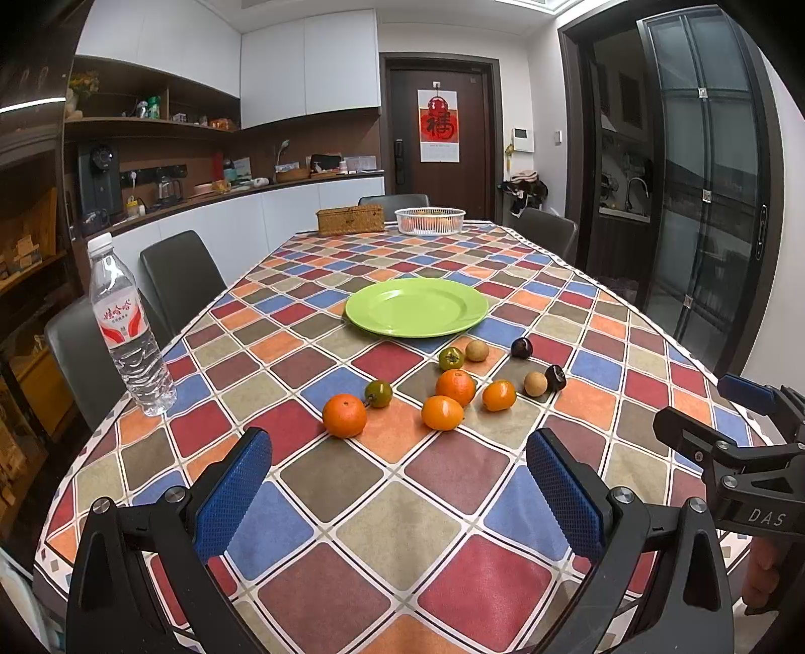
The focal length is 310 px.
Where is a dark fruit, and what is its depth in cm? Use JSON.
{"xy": [521, 348], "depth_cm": 35.7}
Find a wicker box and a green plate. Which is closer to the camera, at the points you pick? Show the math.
Wicker box: at (350, 219), depth ≈ 108.4 cm
Green plate: at (415, 307), depth ≈ 49.6 cm
Compare the depths: 49.6 < 108.4
Closer: green plate
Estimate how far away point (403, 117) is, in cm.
205.4
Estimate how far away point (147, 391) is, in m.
0.268
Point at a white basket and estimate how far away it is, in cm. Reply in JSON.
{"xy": [426, 221], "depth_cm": 99.6}
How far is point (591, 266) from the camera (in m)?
1.907
